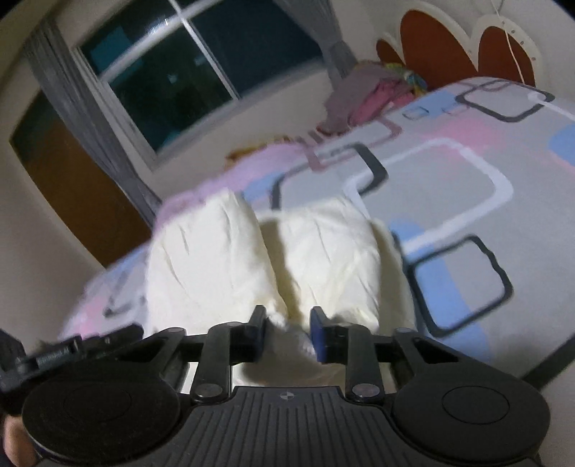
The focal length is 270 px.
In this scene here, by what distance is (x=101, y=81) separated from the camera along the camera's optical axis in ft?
4.934

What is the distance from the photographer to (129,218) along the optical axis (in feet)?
7.091

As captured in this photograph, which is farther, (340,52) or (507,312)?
(340,52)

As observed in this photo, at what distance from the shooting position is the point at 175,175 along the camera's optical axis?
80.86 inches

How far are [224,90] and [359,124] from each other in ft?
3.713

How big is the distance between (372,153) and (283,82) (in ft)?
5.193

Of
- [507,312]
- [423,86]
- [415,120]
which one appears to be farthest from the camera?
[423,86]

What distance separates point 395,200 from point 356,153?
0.795 feet

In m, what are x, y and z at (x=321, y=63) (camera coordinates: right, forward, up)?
(0.240, 1.694, 1.414)

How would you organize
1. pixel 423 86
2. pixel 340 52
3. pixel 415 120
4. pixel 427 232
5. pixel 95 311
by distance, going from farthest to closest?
pixel 340 52
pixel 423 86
pixel 95 311
pixel 415 120
pixel 427 232

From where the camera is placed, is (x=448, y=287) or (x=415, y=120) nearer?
(x=448, y=287)

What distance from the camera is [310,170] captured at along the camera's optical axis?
66.4cm

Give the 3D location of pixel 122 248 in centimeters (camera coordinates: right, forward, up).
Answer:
(-167.4, 232.7, -0.1)

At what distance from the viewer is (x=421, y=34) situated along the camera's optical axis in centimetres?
96.5

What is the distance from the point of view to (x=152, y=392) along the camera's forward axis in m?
0.052

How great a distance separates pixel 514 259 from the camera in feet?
0.774

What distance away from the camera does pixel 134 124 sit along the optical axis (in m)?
1.797

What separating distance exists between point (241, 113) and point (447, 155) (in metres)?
1.793

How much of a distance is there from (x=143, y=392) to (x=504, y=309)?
305 mm

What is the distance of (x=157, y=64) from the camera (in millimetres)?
1561

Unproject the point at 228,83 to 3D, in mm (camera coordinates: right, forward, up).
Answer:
(-466, 1747, 1264)

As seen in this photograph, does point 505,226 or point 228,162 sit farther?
point 228,162

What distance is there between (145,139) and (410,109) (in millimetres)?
2048
